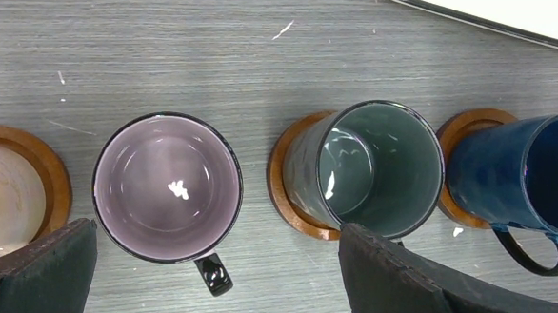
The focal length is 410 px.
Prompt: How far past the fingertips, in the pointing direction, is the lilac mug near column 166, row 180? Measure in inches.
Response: 5.0

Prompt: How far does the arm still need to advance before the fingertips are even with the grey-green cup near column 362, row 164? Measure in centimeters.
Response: 15.0

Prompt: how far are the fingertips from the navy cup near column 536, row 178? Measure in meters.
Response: 0.343

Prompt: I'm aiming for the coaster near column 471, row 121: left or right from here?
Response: right

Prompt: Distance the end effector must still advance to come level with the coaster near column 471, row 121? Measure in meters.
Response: 0.193

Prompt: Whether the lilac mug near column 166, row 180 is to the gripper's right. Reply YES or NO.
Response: NO

